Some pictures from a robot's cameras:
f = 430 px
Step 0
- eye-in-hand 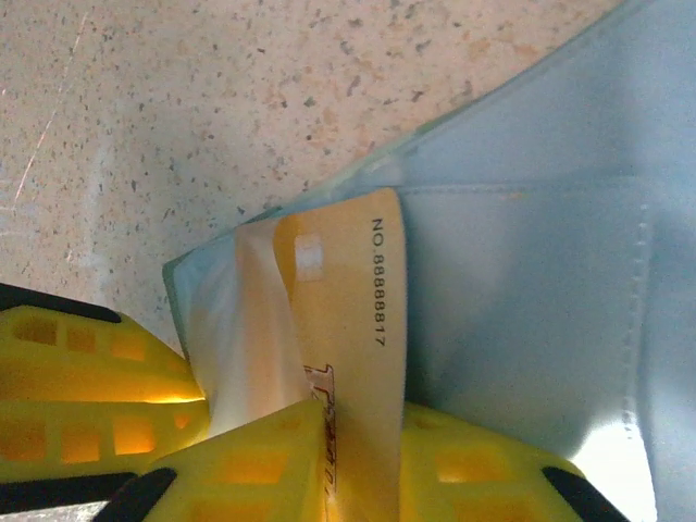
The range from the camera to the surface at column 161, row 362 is 12.8 cm.
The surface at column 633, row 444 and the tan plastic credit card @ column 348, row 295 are 5.5 cm apart.
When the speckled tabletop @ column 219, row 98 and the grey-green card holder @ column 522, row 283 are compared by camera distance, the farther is the speckled tabletop.
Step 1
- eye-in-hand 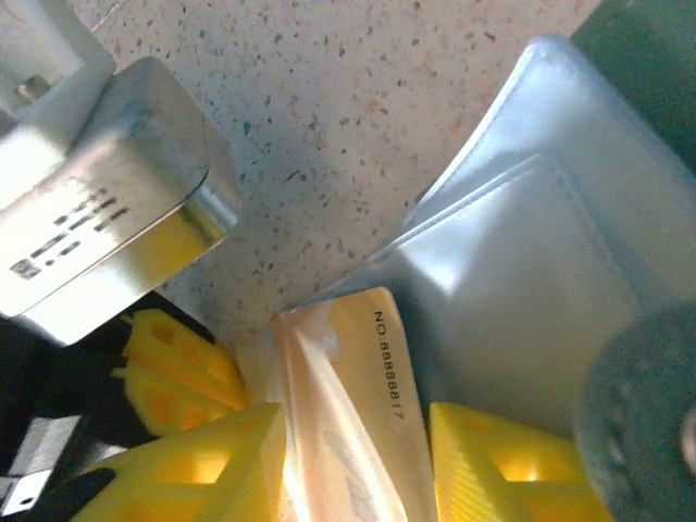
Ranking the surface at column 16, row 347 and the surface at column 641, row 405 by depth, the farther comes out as the surface at column 16, row 347.
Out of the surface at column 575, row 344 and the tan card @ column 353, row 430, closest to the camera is the surface at column 575, row 344.
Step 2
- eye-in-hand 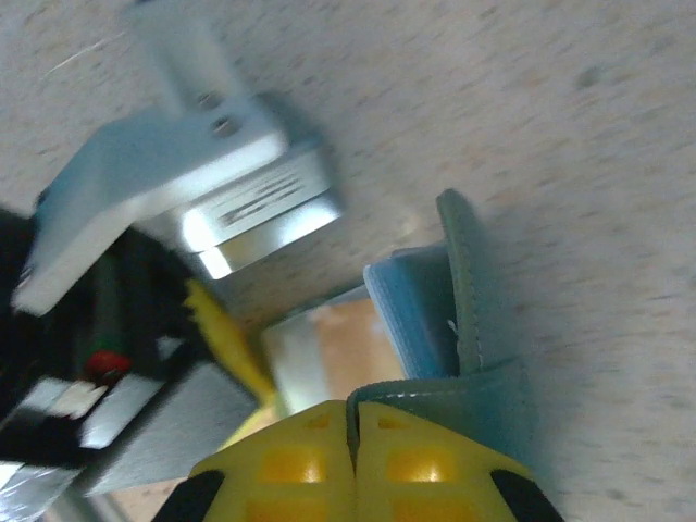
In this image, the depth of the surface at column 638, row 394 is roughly 13.5 cm.
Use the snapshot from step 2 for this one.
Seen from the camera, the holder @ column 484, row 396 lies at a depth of 10.3 cm.
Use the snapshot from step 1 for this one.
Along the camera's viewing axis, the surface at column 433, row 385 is 10.4 cm out.
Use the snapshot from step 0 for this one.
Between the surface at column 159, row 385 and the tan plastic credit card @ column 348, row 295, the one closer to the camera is the tan plastic credit card @ column 348, row 295.
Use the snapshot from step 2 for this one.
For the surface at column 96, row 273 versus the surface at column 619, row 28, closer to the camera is the surface at column 96, row 273.
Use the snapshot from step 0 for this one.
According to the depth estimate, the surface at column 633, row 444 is 6.9 cm from the camera.
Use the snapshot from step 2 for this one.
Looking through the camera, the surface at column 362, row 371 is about 16.4 cm away.
